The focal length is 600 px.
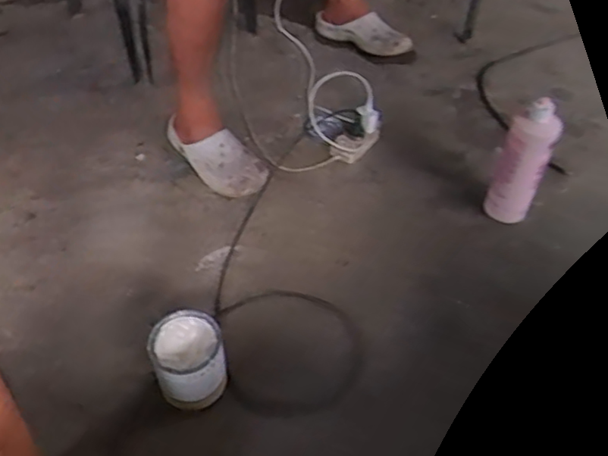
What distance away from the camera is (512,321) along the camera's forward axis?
98.5 cm

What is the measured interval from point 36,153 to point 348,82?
0.70m

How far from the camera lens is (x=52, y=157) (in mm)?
1207

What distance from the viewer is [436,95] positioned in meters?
1.43

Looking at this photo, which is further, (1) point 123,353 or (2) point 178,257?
(2) point 178,257

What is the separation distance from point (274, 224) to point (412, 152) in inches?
14.69

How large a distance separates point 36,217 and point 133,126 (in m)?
0.30

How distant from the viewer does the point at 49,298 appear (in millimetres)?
1006

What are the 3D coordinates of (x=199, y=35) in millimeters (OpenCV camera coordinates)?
(-178, -329, 1020)

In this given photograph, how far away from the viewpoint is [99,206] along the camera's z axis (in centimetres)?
114.5

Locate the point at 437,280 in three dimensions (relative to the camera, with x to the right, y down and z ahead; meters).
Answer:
(0.236, 0.093, 1.059)

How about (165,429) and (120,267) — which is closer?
(165,429)

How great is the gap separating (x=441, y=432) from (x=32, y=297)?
0.69 m

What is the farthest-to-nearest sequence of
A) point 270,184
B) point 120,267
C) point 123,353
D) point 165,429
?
point 270,184 → point 120,267 → point 123,353 → point 165,429

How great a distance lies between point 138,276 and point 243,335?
225mm

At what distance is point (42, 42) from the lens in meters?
1.53

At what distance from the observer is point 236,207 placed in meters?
1.15

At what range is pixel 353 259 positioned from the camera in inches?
42.62

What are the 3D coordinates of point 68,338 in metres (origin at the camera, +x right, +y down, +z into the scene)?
(-0.377, 0.178, 0.958)

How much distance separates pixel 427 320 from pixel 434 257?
5.73 inches

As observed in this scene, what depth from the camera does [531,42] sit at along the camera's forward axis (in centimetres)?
175.2

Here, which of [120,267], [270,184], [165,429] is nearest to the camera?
[165,429]
